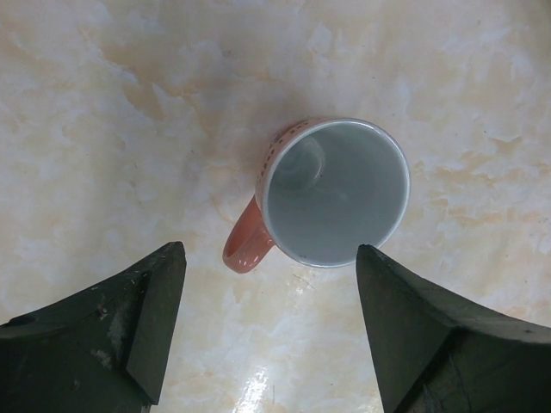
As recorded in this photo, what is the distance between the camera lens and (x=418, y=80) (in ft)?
0.813

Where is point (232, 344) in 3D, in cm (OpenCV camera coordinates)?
(-3.3, 10.4, 28.0)

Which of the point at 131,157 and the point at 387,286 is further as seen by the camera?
the point at 131,157

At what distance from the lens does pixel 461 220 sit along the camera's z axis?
0.287 m

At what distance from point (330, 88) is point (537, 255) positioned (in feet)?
0.755

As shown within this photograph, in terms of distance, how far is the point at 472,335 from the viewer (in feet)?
0.212

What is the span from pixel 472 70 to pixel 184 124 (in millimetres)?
195

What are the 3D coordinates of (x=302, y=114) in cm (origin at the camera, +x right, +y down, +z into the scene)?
(1.7, -5.9, 23.9)

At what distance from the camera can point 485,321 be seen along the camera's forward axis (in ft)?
0.249

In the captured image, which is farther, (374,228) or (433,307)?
(374,228)

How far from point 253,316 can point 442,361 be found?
213 mm

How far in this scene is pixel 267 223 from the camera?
6.38 inches

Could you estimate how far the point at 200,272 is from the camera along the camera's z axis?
0.258 meters

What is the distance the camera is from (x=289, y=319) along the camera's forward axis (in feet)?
0.929

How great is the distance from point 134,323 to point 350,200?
14.2cm

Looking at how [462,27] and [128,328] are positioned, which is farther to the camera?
[462,27]

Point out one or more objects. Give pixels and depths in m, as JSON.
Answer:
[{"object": "table", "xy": [27, 103], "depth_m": 0.207}, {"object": "orange-pink mug", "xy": [336, 192], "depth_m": 0.225}]

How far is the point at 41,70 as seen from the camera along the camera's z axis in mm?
203
